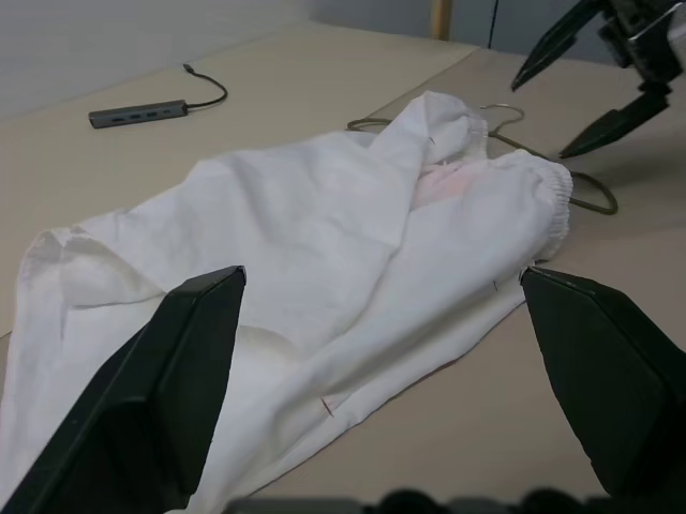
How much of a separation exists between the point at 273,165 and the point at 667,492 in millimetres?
343

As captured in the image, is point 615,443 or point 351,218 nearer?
point 615,443

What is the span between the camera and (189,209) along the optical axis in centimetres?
31.1

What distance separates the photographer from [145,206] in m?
0.304

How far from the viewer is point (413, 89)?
2.007 feet

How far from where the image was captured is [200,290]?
0.260 ft

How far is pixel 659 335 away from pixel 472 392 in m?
0.175

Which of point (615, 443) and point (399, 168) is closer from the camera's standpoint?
point (615, 443)

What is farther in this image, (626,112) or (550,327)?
(626,112)

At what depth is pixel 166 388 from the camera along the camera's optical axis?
6.2cm

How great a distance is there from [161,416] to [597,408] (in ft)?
0.239

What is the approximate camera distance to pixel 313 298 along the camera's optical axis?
0.267m

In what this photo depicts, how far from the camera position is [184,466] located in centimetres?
6.8

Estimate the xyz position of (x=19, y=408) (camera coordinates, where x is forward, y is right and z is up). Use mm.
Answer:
(236, -182, -85)

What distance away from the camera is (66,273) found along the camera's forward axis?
0.962 feet

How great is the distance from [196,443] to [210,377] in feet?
0.038

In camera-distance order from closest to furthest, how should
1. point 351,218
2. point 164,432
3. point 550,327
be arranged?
point 164,432 < point 550,327 < point 351,218

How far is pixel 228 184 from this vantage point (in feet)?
1.081

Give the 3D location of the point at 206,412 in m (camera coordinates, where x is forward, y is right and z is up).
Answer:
(0.077, -0.025, -0.028)

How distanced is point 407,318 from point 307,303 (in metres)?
0.063

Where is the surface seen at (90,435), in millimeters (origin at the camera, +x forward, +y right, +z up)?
(56, -34, -24)

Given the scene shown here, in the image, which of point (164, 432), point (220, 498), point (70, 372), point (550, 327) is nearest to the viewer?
point (164, 432)

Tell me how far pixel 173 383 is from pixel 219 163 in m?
0.303
